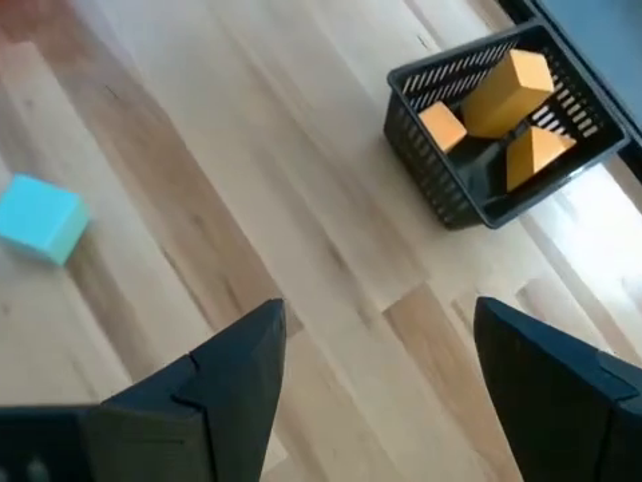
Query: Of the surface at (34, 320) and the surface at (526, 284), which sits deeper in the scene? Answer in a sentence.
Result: The surface at (526, 284) is further.
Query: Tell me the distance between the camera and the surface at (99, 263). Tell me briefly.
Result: 23.3 centimetres, roughly.
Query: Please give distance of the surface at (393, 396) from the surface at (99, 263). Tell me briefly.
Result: Roughly 17.8 centimetres.
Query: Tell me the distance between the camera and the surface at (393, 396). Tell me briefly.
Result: Approximately 25.1 centimetres.
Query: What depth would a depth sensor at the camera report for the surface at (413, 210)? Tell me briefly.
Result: Maybe 29.6 centimetres.
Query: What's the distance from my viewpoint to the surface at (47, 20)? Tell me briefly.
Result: Maybe 27.1 centimetres.
